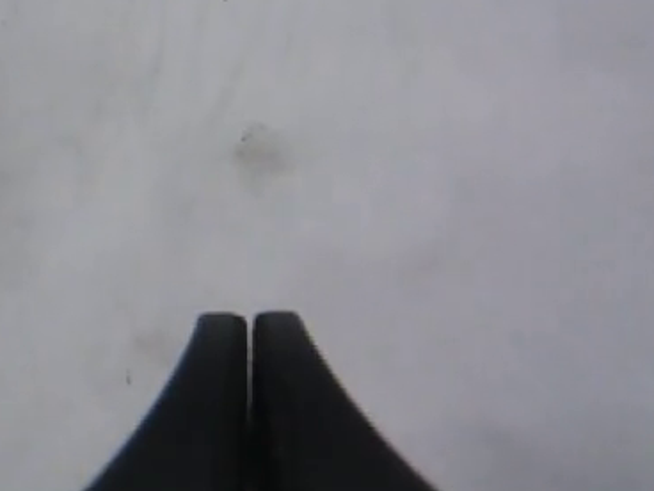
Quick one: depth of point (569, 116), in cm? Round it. 25 cm
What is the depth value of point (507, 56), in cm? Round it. 26 cm
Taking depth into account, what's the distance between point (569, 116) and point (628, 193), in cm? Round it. 3 cm
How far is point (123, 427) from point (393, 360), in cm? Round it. 7 cm
